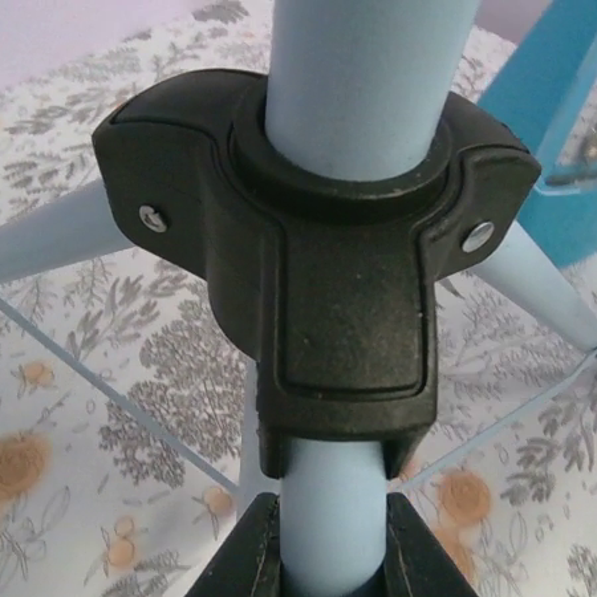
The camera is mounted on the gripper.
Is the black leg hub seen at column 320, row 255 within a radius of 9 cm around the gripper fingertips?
yes
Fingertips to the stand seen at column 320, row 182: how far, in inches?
Something like 2.3 in.
